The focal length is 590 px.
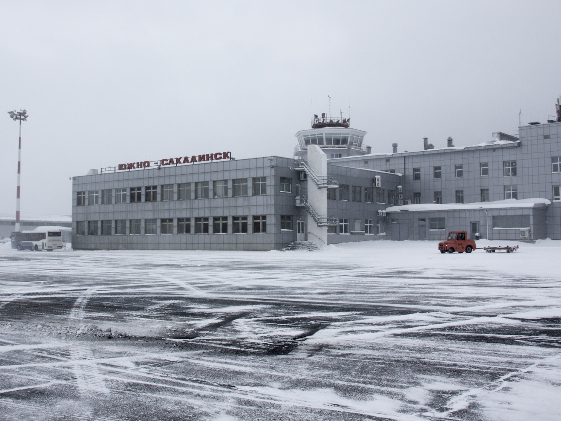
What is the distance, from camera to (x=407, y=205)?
250ft

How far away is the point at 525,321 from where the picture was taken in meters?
12.9

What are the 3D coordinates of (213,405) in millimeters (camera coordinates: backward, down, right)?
(-6889, 2253, -784)

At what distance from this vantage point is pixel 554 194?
226 ft

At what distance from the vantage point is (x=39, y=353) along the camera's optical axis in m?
9.59

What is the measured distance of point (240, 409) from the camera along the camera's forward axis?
677 centimetres

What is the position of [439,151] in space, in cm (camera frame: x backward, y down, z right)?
(-7731, -776, 2062)

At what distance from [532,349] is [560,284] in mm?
12970

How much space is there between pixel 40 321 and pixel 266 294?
7.37m

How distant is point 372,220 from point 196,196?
71.6 feet

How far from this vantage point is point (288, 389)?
7564 millimetres

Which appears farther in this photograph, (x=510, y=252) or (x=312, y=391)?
(x=510, y=252)

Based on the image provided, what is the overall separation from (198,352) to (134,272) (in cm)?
1962

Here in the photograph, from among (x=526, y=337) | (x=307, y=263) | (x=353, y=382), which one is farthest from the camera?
(x=307, y=263)

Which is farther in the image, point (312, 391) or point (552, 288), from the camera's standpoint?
point (552, 288)

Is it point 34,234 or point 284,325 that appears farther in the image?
point 34,234

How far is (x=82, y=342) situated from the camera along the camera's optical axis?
1048 cm

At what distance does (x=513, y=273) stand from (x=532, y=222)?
4256cm

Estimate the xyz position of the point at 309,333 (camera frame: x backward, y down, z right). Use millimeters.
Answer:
(-11429, 2358, 546)

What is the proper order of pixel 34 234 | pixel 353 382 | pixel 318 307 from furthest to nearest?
pixel 34 234, pixel 318 307, pixel 353 382

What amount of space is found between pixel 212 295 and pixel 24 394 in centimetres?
1074

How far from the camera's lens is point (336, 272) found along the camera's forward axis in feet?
92.4

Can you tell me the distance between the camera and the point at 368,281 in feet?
75.6
